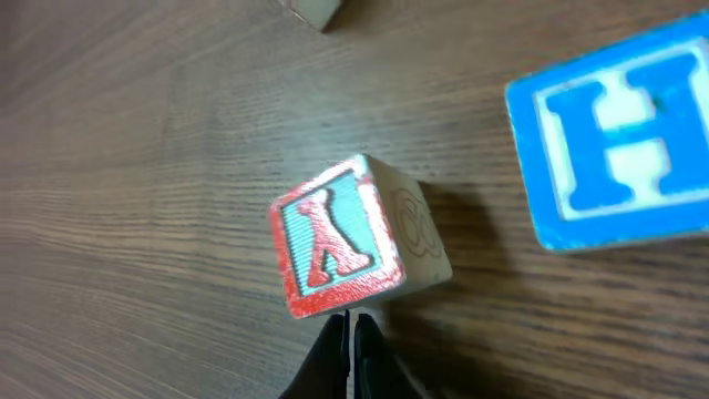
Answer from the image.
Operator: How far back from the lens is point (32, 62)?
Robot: 0.320 m from the camera.
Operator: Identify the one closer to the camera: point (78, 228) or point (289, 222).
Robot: Going with point (289, 222).
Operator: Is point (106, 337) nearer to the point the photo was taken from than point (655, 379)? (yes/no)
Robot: No
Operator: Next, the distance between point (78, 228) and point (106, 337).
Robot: It comes to 0.077 m.
